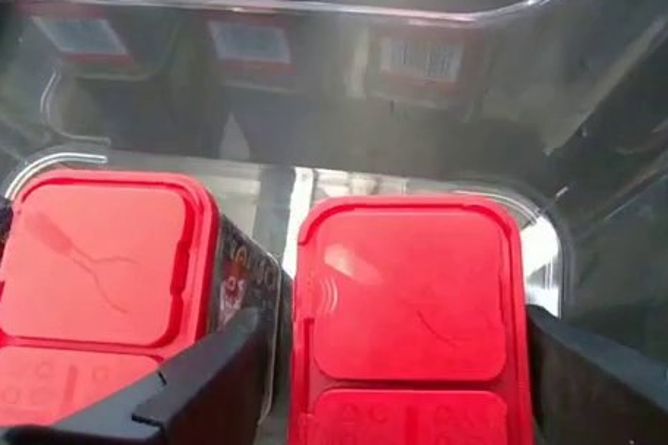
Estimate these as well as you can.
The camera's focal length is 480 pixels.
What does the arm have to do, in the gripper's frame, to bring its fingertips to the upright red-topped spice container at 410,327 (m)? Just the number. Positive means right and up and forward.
+0.003, +0.008, -0.012
